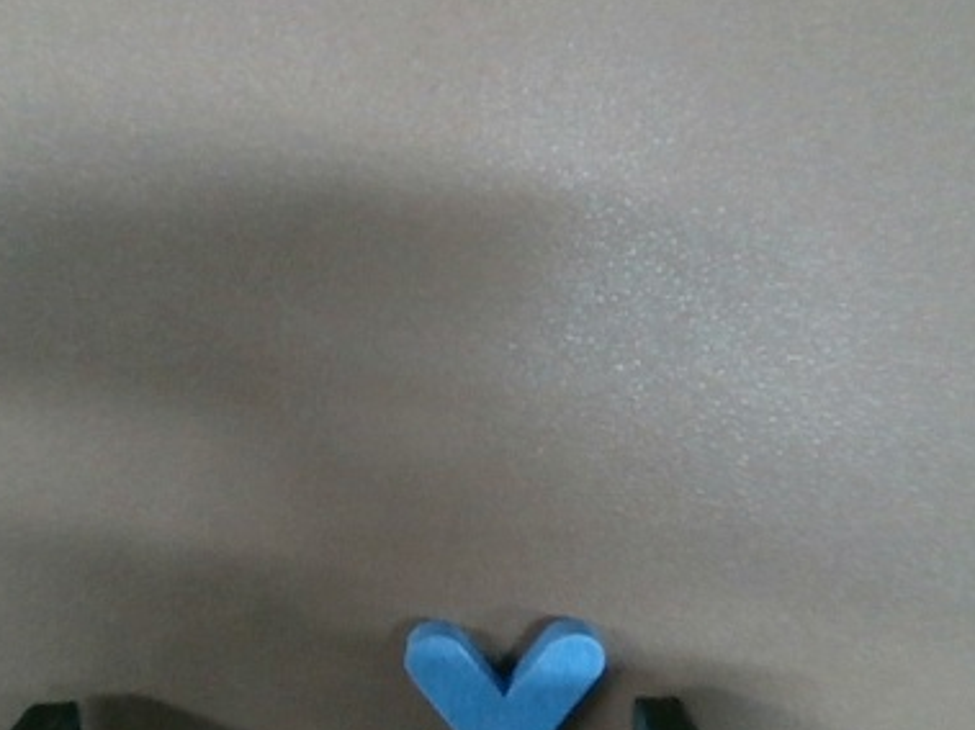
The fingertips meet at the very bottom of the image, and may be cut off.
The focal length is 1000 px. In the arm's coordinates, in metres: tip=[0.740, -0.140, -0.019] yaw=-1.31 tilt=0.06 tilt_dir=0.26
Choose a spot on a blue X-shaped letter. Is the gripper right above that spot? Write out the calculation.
Blue X-shaped letter: at (500, 726)
Spot straight below the gripper: (359, 720)
Error right in the image ≈ 0.022 m
Error up in the image ≈ 0.008 m
Image right, in the arm's axes = (cos(yaw), sin(yaw)) = (cos(-1.31), sin(-1.31)) = (0.258, -0.966)
Image up, in the arm's axes = (-sin(yaw), cos(yaw)) = (0.966, 0.258)
Move = error right × image right + error up × image up = 0.022 × (0.258, -0.966) + 0.008 × (0.966, 0.258) = (0.013, -0.019) m
New position = tip + move = (0.740, -0.140) + (0.013, -0.019) = (0.753, -0.159) m
Length of the move = √(0.013² + (-0.019)²) = 0.023 m
Lined up (within 0.02 m)? 0.023 ≥ 0.02, so no
